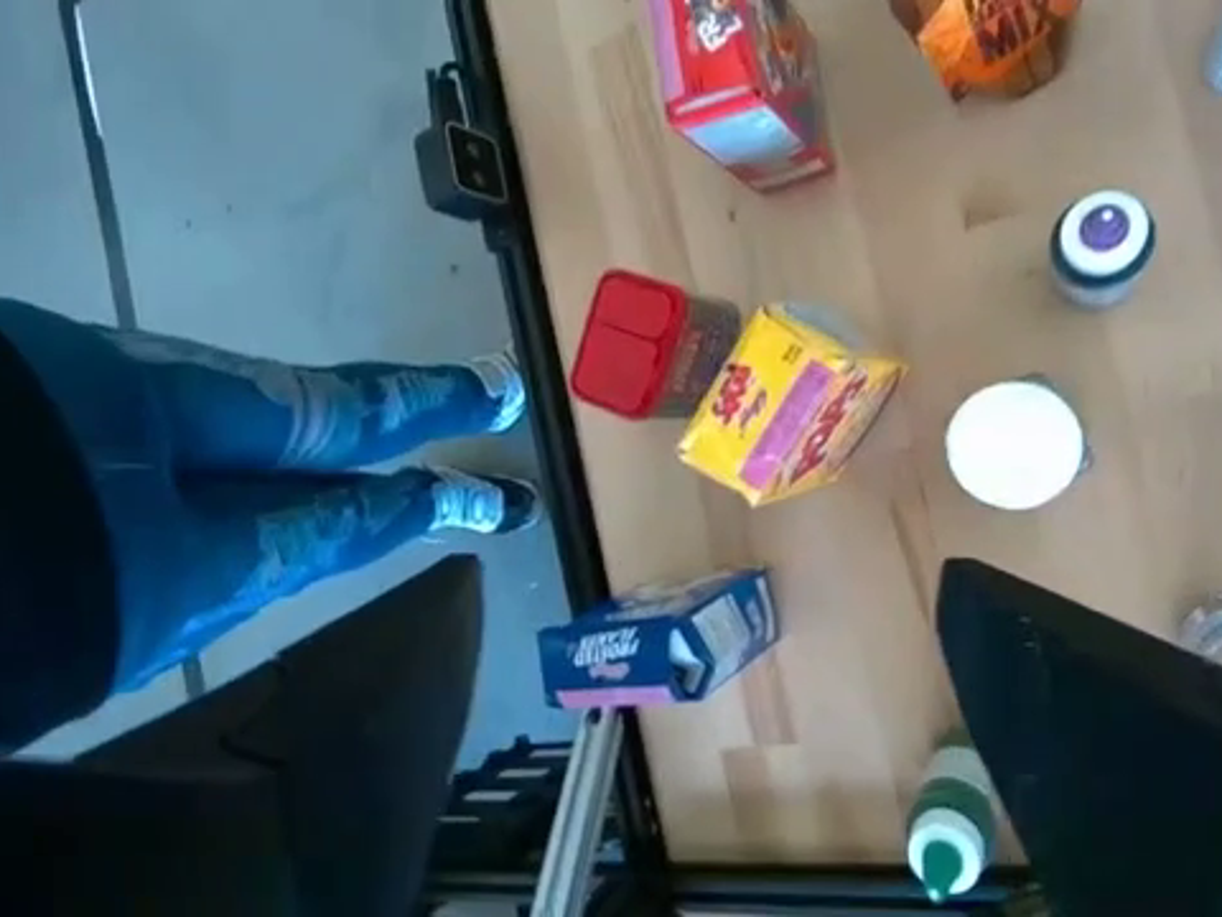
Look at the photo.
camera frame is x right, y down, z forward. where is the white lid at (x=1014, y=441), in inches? (5.2, -0.2, 11.5)
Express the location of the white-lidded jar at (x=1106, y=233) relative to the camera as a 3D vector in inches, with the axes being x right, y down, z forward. (6.3, -3.0, 11.2)
